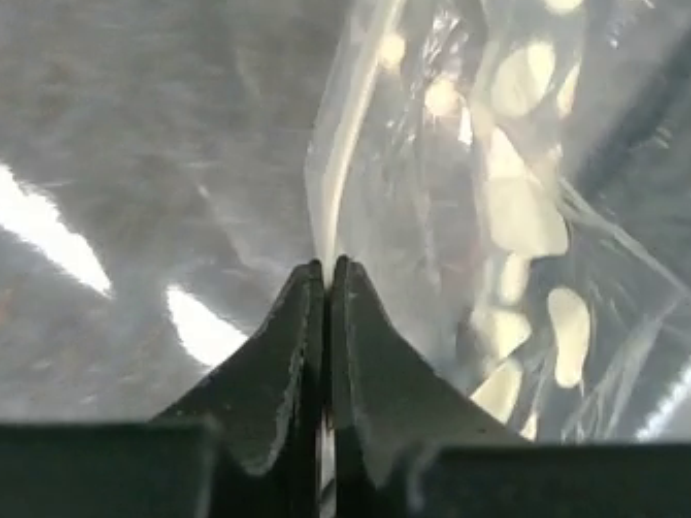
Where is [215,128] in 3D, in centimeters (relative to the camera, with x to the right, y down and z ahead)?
(-5.8, -5.8, 35.6)

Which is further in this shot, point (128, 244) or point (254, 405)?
point (128, 244)

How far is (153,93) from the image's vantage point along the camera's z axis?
0.344 metres

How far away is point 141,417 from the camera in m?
0.382

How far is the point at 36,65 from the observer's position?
1.072 feet

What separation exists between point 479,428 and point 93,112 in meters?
0.293

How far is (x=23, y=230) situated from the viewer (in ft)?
1.128

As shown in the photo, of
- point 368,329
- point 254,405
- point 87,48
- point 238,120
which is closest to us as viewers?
point 254,405

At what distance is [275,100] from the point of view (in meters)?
0.360

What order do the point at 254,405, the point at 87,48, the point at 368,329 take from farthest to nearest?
the point at 87,48
the point at 368,329
the point at 254,405

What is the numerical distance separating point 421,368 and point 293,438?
27 millimetres

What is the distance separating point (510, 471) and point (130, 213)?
0.337 m

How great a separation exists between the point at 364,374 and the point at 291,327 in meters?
0.020

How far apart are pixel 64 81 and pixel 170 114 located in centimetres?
4.6

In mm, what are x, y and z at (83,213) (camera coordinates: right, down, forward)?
(-114, -20, 349)

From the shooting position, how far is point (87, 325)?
0.363 metres

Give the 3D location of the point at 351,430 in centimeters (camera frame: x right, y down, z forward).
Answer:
(0.1, 1.7, 8.1)

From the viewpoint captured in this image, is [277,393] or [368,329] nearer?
[277,393]

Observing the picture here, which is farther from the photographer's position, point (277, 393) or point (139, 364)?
point (139, 364)

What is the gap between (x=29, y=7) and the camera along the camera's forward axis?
32.0 cm

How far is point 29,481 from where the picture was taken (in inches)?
1.37

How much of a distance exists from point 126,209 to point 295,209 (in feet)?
0.250

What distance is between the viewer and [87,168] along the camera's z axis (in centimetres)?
34.4
